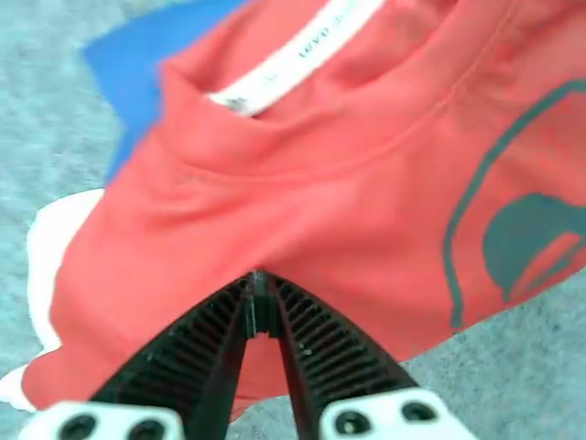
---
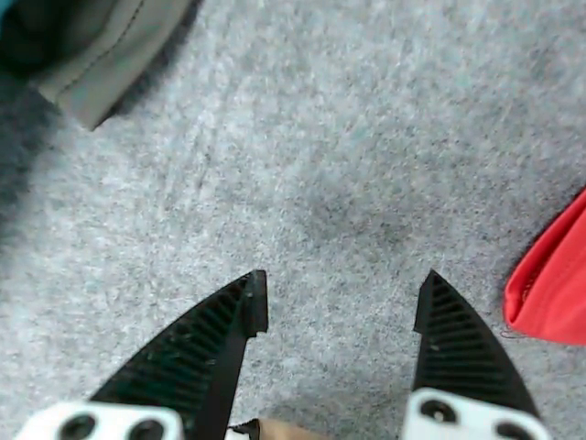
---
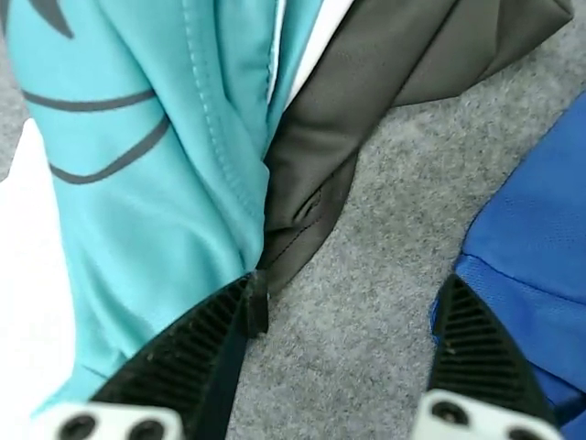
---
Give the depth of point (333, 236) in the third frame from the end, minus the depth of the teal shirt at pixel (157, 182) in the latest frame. 3.6 centimetres
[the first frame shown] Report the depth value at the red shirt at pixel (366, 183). 15.3 centimetres
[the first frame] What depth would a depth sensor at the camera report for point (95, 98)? 19.3 centimetres
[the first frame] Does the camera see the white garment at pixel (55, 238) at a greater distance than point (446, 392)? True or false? false
